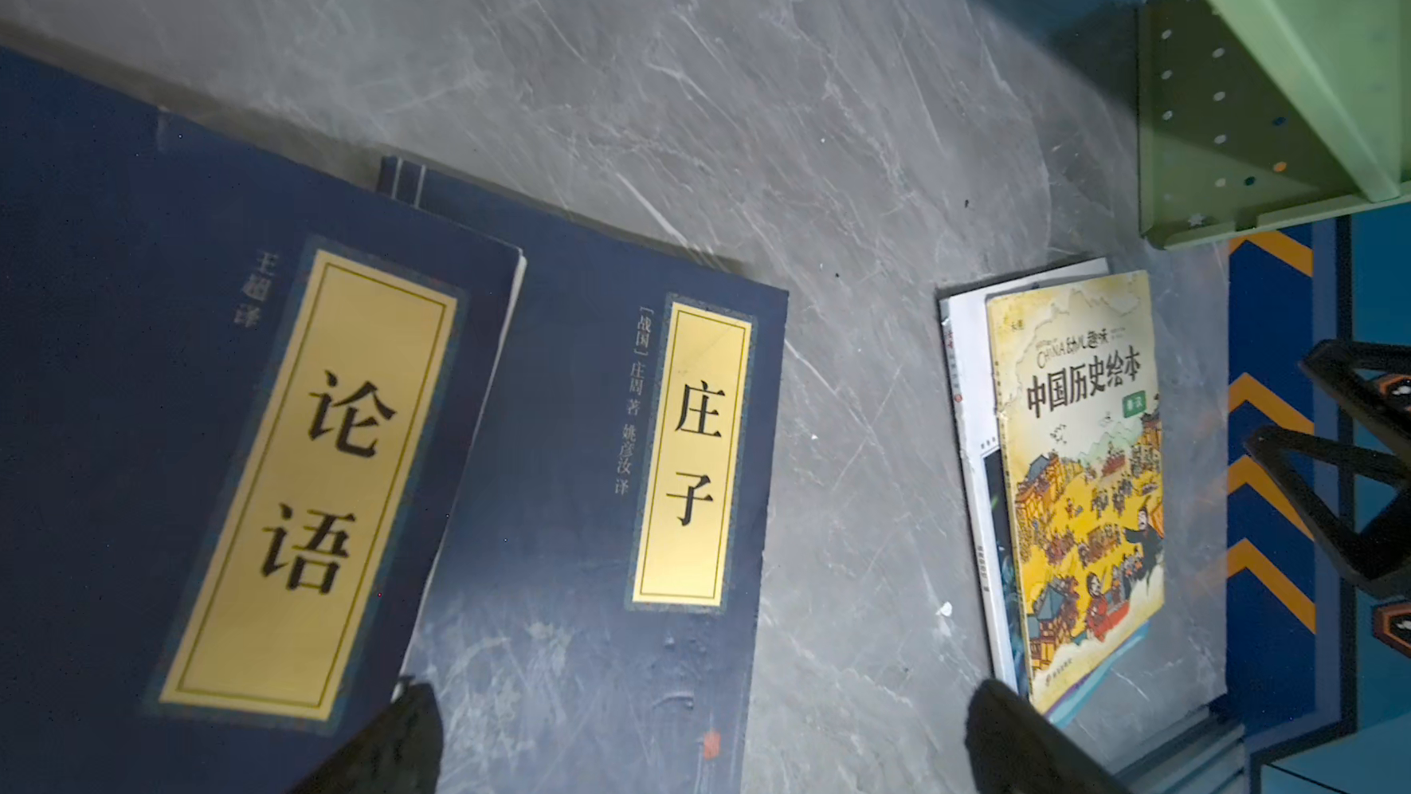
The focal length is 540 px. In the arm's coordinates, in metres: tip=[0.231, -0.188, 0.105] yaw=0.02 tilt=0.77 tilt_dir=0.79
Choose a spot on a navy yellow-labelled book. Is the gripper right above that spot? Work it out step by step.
Navy yellow-labelled book: at (236, 332)
Spot straight below the gripper: (564, 601)
Offset right in the picture: about -0.074 m
Offset up in the picture: about 0.067 m
Picture right, in the arm's axes = (cos(yaw), sin(yaw)) = (cos(0.02), sin(0.02)) = (1.000, 0.020)
Picture up, in the arm's axes = (-sin(yaw), cos(yaw)) = (-0.020, 1.000)
Move = offset right * picture right + offset up * picture up = -0.074 * (1.000, 0.020) + 0.067 * (-0.020, 1.000) = (-0.075, 0.066) m
Goal = tip + move = (0.231, -0.188) + (-0.075, 0.066) = (0.156, -0.122) m
Distance to move = sqrt((-0.075)^2 + 0.066^2) = 0.100 m
Lined up (within 0.02 m)? 0.100 >= 0.02, so no
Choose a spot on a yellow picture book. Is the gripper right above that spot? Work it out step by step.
Yellow picture book: at (1075, 368)
Spot straight below the gripper: (564, 601)
Offset right in the picture: about 0.337 m
Offset up in the picture: about 0.082 m
Picture right, in the arm's axes = (cos(yaw), sin(yaw)) = (cos(0.02), sin(0.02)) = (1.000, 0.020)
Picture up, in the arm's axes = (-sin(yaw), cos(yaw)) = (-0.020, 1.000)
Move = offset right * picture right + offset up * picture up = 0.337 * (1.000, 0.020) + 0.082 * (-0.020, 1.000) = (0.335, 0.089) m
Goal = tip + move = (0.231, -0.188) + (0.335, 0.089) = (0.566, -0.099) m
Distance to move = sqrt(0.335^2 + 0.089^2) = 0.347 m
Lined up (within 0.02 m)? 0.347 >= 0.02, so no
